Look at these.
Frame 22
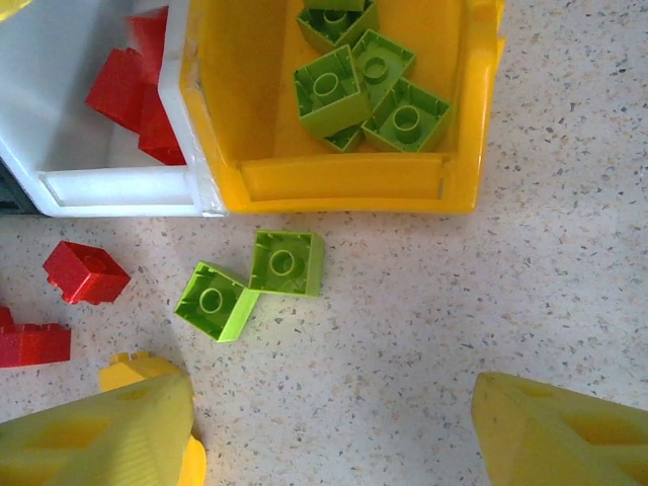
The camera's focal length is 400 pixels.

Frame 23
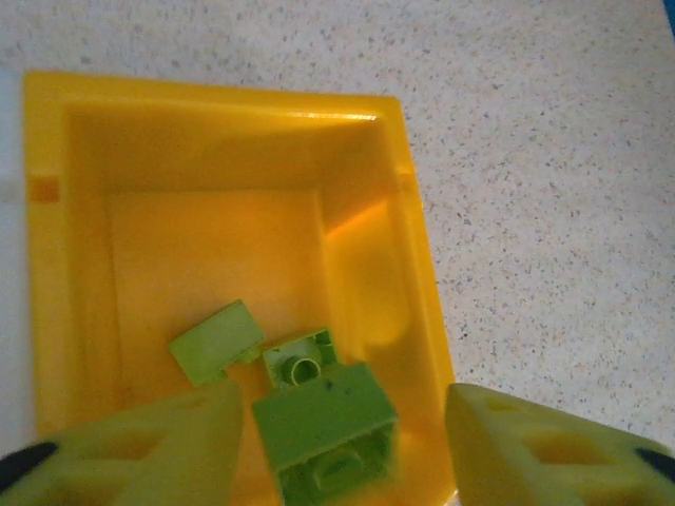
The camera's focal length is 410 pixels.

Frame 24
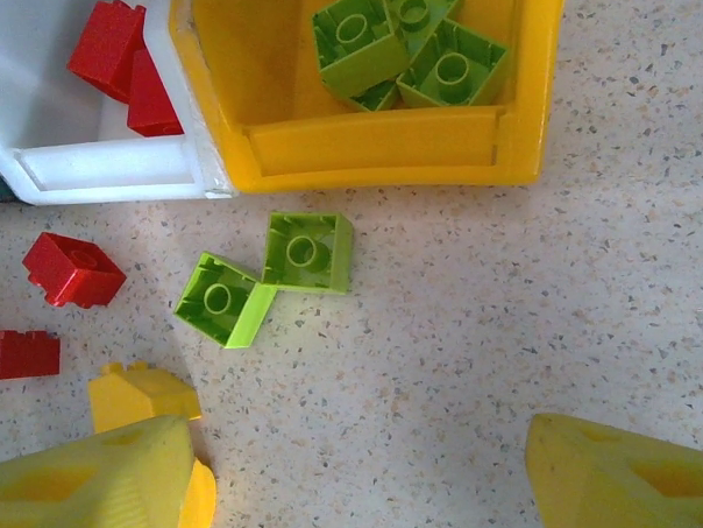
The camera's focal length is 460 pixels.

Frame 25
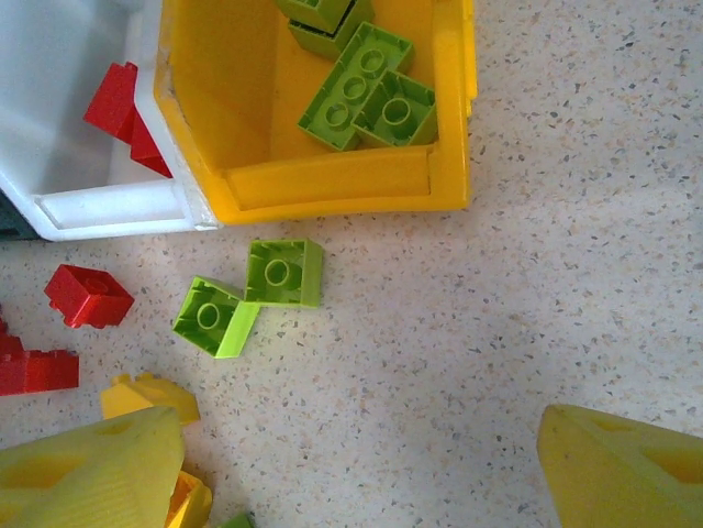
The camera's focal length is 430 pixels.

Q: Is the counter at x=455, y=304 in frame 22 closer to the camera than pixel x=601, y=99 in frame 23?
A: Yes
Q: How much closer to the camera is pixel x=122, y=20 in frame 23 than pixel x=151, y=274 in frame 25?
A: 2.3 inches
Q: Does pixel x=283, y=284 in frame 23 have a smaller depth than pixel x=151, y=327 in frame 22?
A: Yes
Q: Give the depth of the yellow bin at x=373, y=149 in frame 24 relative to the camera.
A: 6.5 inches
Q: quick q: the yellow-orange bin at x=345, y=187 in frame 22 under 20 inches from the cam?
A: Yes
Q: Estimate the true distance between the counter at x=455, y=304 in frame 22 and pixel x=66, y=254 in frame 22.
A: 8.4 inches
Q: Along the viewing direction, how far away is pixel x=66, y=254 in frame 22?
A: 8.8 inches
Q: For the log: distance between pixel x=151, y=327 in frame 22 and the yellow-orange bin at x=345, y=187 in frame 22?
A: 5.8 inches
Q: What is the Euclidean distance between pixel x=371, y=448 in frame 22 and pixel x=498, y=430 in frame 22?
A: 5.0 inches
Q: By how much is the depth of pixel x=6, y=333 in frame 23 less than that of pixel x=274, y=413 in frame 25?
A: 2.3 inches
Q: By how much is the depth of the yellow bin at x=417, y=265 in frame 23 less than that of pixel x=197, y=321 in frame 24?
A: 2.0 inches
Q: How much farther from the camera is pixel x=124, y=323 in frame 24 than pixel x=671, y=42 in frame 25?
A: 1.9 inches
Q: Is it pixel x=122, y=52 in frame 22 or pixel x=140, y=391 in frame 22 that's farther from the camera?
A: Pixel x=122, y=52 in frame 22
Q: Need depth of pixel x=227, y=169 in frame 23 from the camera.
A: 6.7 inches
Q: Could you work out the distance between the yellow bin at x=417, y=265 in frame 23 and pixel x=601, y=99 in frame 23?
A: 11.6 inches
